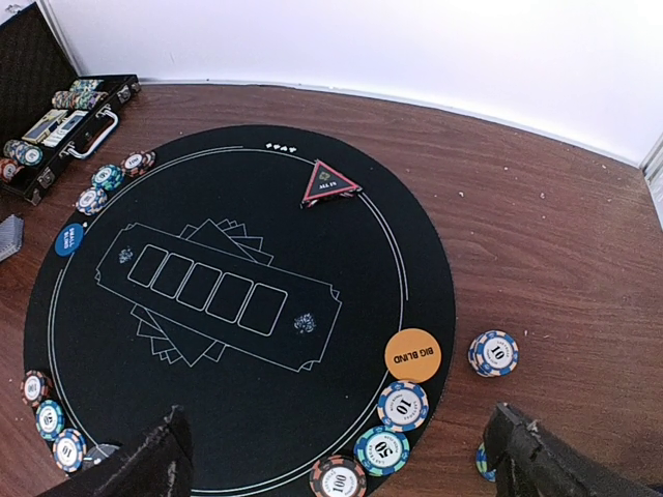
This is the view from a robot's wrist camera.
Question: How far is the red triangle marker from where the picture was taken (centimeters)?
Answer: 37.9

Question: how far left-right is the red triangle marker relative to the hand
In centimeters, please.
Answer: left by 1.2

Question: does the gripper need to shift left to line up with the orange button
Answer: no

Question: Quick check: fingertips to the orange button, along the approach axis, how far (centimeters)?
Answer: 16.2

